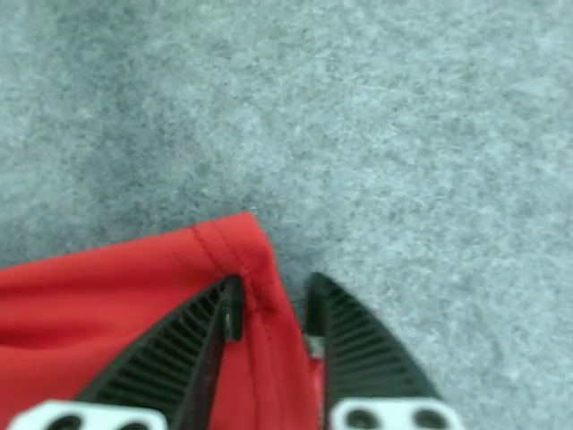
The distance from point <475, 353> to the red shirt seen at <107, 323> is 113 mm.
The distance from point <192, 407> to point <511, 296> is 105 mm.
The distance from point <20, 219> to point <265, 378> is 97 mm.
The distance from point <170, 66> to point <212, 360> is 104 mm.
